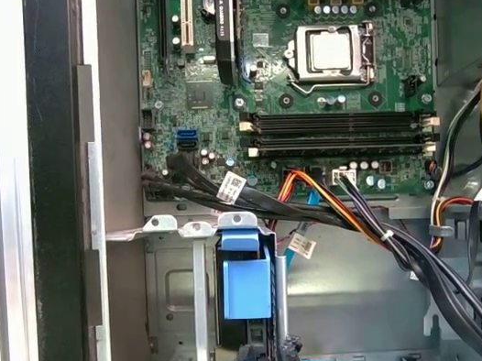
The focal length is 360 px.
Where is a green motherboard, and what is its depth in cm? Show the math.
Location: (184, 95)
Endpoints: (141, 94), (432, 94)
Apparent size = 432 − 141 = 291 px
True size ≈ 24.4 cm
Depth = focal length × true size / apparent size = 360 × 24.4 / 291 = 30.2 cm
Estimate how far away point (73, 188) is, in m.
0.14
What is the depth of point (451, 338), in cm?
26.4
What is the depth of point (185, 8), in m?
0.29
